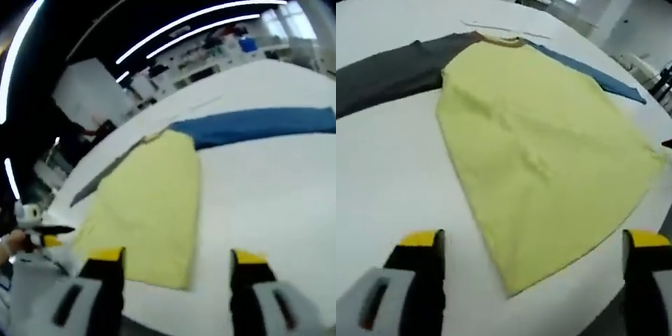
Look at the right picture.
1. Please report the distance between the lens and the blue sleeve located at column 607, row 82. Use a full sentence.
Along the camera's viewing axis, the blue sleeve located at column 607, row 82 is 44.3 cm out.
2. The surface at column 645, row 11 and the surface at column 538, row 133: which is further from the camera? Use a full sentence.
In terms of distance to the camera, between the surface at column 645, row 11 and the surface at column 538, row 133 the larger belongs to the surface at column 645, row 11.
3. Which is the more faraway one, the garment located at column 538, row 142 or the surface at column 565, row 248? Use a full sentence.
Between the garment located at column 538, row 142 and the surface at column 565, row 248, the greater distance from the camera belongs to the garment located at column 538, row 142.
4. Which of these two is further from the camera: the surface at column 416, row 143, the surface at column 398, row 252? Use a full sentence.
Of the surface at column 416, row 143 and the surface at column 398, row 252, the more distant from the viewpoint is the surface at column 416, row 143.
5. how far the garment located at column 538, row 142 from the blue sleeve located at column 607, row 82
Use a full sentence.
As the crow flies, the garment located at column 538, row 142 to the blue sleeve located at column 607, row 82 is 40.3 cm.
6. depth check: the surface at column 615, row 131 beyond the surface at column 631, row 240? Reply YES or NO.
YES.
